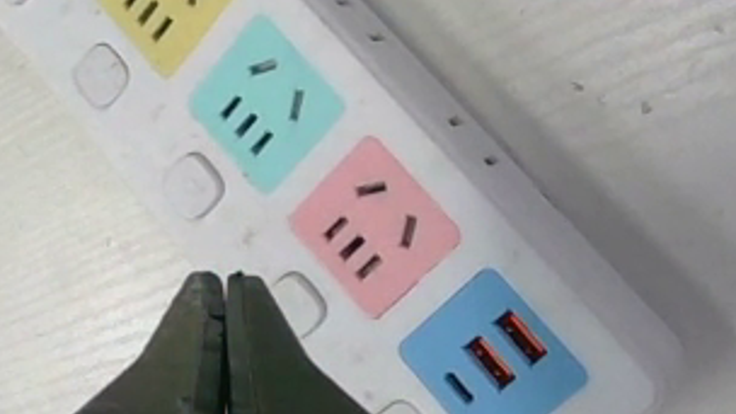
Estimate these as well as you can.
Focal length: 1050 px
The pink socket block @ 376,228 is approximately 33 mm in width.
